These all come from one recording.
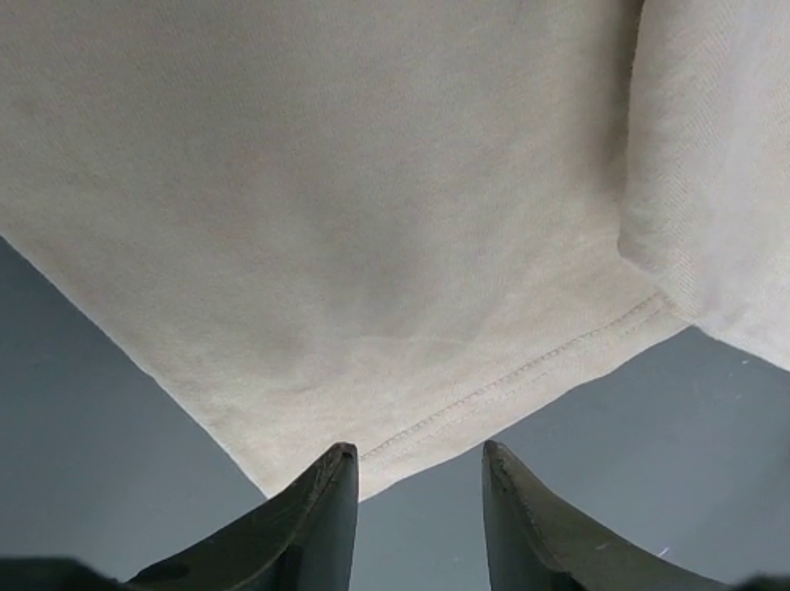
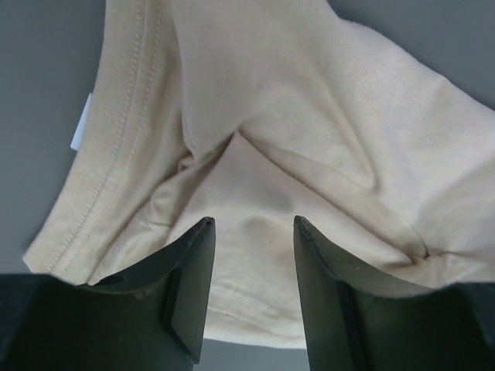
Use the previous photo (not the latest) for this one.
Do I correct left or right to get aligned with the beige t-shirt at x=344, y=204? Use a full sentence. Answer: With respect to the fingers, the beige t-shirt at x=344, y=204 is located on the left.
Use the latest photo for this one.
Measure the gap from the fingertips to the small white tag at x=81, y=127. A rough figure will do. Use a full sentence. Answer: From the end effector fingertips to the small white tag at x=81, y=127 it is 98 mm.
